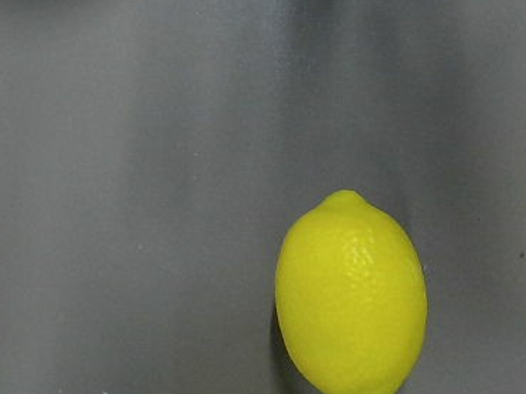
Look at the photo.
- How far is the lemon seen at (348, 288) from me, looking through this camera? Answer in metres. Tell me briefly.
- 0.264m, roughly.
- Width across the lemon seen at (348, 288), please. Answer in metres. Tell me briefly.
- 0.073m wide.
